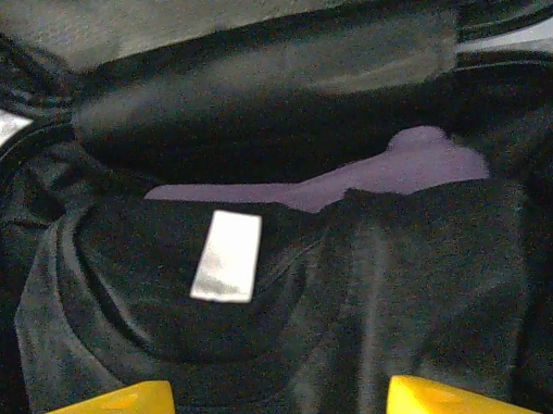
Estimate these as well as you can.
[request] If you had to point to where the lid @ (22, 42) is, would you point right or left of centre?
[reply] left
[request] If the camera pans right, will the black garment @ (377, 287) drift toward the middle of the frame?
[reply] yes
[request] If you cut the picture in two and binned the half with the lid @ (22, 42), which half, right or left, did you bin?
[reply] left
